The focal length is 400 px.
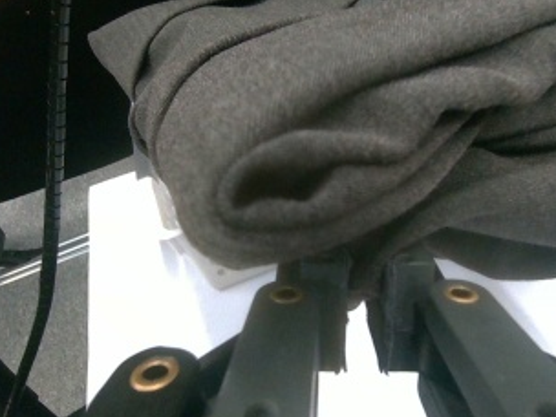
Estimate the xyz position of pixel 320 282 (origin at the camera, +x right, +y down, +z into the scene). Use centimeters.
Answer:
(0.9, 1.5, 7.9)

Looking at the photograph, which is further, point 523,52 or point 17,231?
point 17,231

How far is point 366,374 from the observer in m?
0.242

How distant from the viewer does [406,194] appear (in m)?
0.071

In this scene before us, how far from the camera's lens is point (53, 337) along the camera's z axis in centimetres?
112.9

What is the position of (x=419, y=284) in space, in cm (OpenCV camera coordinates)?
(2.8, 1.5, 7.6)

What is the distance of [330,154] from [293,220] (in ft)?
0.041

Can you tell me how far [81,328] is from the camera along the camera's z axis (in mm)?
1129

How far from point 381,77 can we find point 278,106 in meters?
0.017

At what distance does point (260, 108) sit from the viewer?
0.062 m

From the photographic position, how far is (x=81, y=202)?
1.495 m

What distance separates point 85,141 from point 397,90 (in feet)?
4.603

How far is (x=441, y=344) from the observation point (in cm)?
6.4

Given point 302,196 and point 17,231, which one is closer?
point 302,196

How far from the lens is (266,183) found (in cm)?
6.7

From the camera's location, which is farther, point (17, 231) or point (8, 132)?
point (17, 231)

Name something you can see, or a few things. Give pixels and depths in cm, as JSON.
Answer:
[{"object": "thick rolled folds", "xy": [397, 127], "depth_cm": 6.4}]

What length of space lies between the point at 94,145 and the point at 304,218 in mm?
1394
